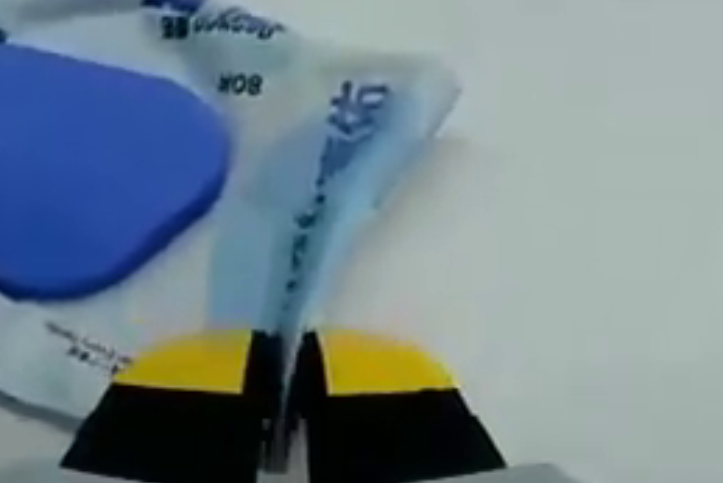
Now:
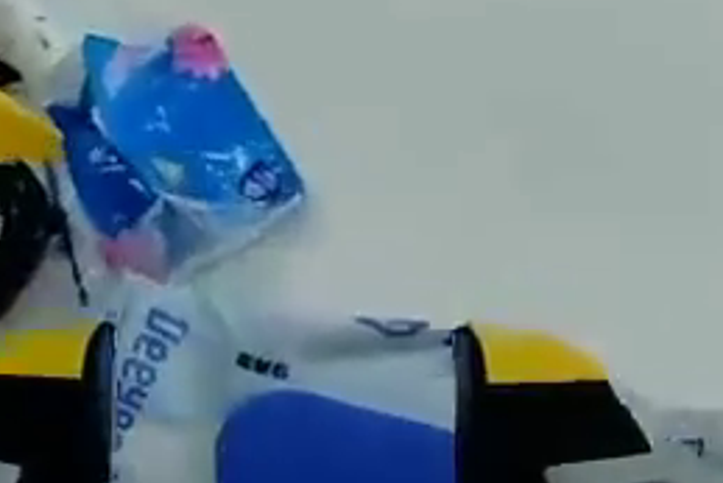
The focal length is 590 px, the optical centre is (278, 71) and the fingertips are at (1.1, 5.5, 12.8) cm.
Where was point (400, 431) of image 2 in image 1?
[99, 78]
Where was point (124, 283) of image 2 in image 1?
out of view
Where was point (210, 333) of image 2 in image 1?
out of view
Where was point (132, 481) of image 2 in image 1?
out of view
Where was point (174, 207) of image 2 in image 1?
out of view
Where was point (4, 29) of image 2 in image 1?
out of view
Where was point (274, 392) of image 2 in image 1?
out of view
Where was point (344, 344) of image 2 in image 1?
[53, 7]
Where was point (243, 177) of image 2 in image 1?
out of view
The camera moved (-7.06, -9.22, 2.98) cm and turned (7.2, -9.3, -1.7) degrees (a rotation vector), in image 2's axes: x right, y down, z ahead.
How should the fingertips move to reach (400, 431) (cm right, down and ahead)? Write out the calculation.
In image 1: (99, 78)
Lens distortion: too large to triangulate
Estimated depth ≈ 15.5 cm
Right of the camera ≈ 3.8 cm
Down from the camera ≈ 11.1 cm
Offset = (right, down, depth) - fingertips = (3.8, 11.1, 15.5) - (1.1, 5.5, 12.8) = (2.7, 5.6, 2.7) cm
If I closed now, would that point be between the fingertips? no
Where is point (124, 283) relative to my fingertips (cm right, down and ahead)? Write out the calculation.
In image 1: out of view, so can't triangulate
Estimated depth ≈ 22.0 cm
Right of the camera ≈ -6.2 cm
Down from the camera ≈ 8.5 cm
Offset = (right, down, depth) - fingertips = (-6.2, 8.5, 22.0) - (1.1, 5.5, 12.8) = (-7.3, 3.0, 9.2) cm
If I closed now, would that point be between the fingertips? no
